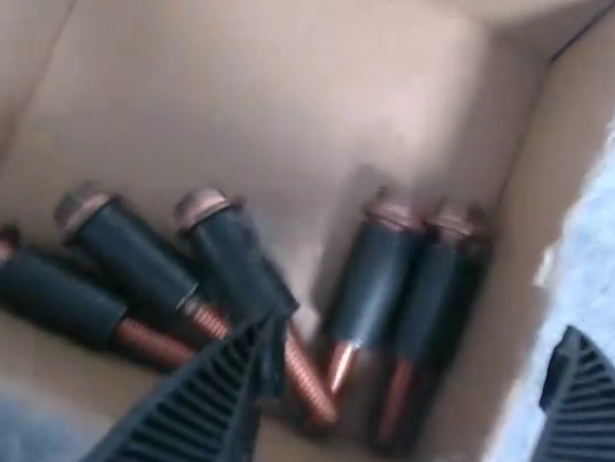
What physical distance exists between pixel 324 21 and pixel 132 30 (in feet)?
0.199

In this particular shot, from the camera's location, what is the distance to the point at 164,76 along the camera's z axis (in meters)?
0.170

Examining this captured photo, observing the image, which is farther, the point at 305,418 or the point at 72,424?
the point at 305,418

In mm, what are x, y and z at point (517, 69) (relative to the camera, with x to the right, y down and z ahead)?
(69, -53, 172)

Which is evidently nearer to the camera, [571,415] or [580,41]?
[571,415]

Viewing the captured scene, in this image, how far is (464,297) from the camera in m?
0.153

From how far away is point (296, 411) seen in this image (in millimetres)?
162

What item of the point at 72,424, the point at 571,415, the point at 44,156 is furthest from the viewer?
the point at 44,156

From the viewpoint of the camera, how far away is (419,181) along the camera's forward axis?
16.9 centimetres

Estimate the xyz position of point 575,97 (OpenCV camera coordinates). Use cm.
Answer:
(7.4, -3.7, 14.4)

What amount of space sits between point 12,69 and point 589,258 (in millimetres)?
182

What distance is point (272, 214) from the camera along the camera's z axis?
0.168m

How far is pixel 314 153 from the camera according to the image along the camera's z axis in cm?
17.0

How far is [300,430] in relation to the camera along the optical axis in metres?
0.160

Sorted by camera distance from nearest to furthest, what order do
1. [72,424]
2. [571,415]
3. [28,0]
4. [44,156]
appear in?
[571,415]
[72,424]
[28,0]
[44,156]

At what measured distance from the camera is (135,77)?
170 mm

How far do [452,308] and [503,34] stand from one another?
0.298 feet

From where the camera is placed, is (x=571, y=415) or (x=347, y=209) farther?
(x=347, y=209)

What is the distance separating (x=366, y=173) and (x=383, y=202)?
0.021 metres

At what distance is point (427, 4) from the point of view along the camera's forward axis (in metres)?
0.172

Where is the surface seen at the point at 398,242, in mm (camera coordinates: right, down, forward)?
(26, 3, 151)

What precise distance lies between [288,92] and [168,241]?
2.37 inches

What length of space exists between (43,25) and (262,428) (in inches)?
5.14
